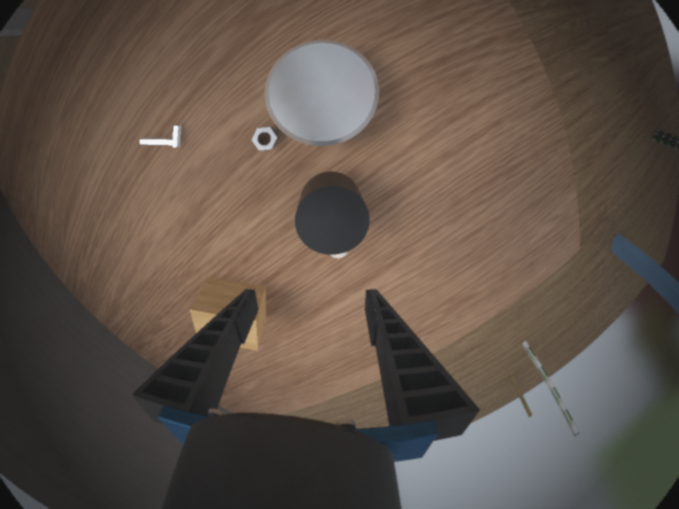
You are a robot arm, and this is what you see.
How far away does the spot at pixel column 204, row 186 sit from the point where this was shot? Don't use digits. twenty-two centimetres
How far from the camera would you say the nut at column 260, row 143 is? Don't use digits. twenty centimetres
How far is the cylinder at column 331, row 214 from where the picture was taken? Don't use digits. nineteen centimetres
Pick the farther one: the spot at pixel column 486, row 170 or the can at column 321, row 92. the spot at pixel column 486, row 170
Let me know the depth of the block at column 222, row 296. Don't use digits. twenty-five centimetres
